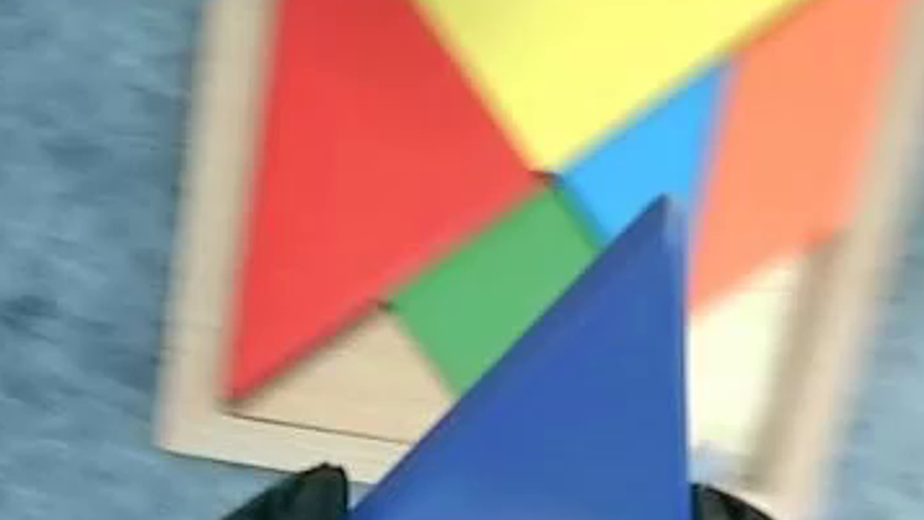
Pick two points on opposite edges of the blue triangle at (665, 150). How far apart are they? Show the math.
Actual size ~ 1.7 cm
Edge pixels: (642, 116), (696, 194)
Apparent size = sqrt((696 - 642)**2 + (194 - 116)**2) = 95 px
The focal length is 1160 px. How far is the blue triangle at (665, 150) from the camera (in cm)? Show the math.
Depth = focal length * actual size / apparent size = 1160 * 1.7 / 95 = 20.8 cm
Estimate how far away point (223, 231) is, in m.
0.204
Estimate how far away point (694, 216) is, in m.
0.201
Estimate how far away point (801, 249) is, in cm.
20.4
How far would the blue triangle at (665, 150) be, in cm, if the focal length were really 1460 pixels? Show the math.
Depth = focal length * actual size / apparent size = 1460 * 1.7 / 95 = 26.1 cm
